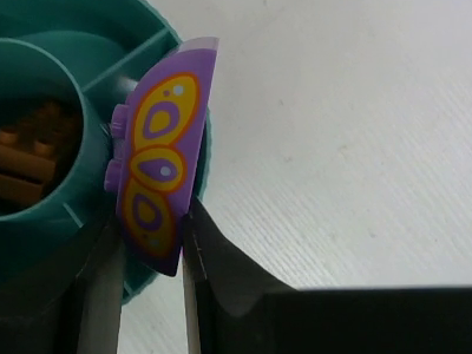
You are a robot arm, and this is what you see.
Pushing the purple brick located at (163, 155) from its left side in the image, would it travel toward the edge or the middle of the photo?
The middle.
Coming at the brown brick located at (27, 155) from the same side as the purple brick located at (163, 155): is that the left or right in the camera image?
Right.
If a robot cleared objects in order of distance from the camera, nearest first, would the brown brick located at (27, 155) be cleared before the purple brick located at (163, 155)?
No.
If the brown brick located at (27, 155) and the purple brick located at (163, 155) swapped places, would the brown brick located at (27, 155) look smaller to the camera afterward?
No.
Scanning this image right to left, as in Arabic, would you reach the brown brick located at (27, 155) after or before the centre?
After.
